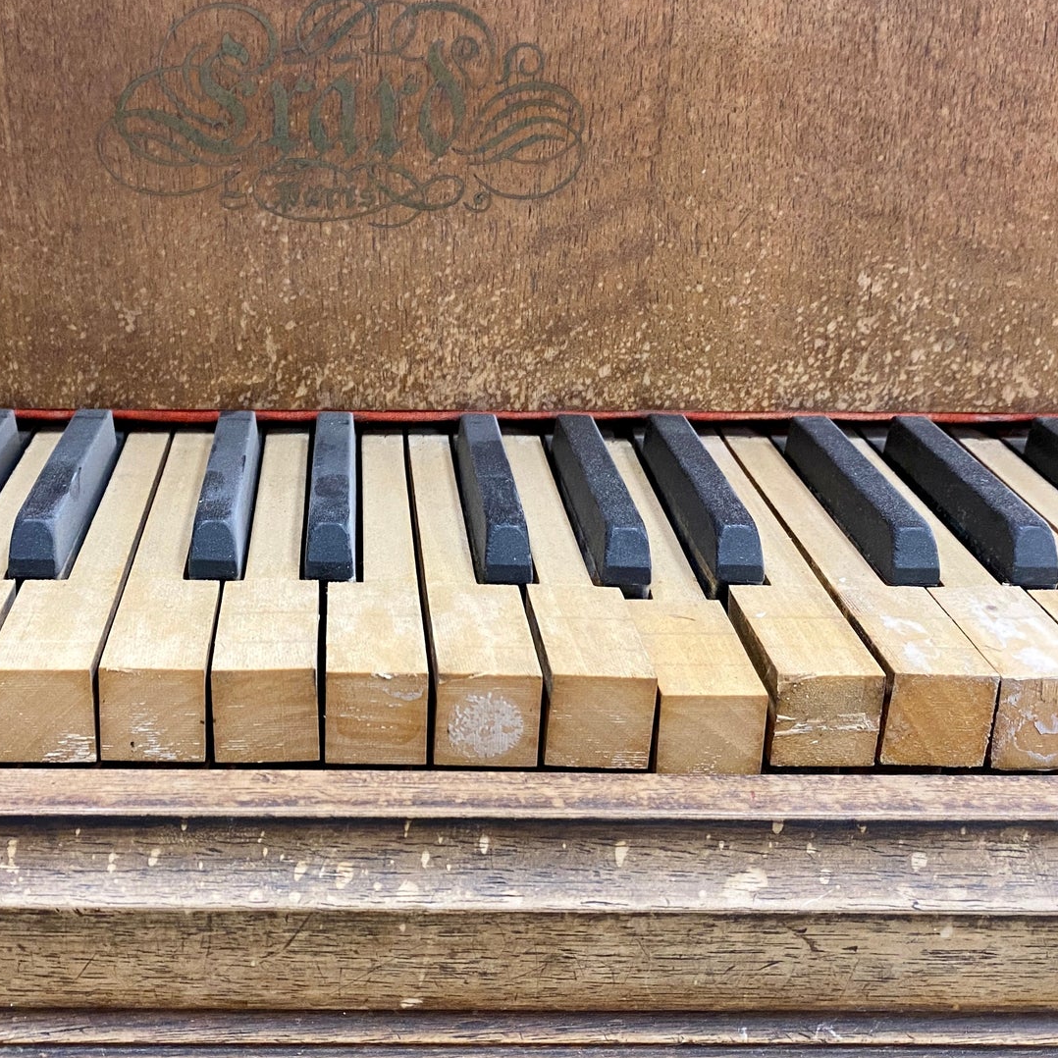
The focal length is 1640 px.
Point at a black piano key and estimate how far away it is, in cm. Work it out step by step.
Position in the image: (703, 505)
Edge pixels: (655, 414), (745, 585)
Size in pixels = √((745 − 655)² + (585 − 414)²) = 193 px
Actual size ≈ 4.9 cm
Distance from the camera = focal length × actual size / size in pixels = 1640 × 4.9 / 193 = 41.6 cm
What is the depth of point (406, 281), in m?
0.475
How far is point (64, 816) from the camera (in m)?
0.359
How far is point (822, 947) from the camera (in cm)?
36.7
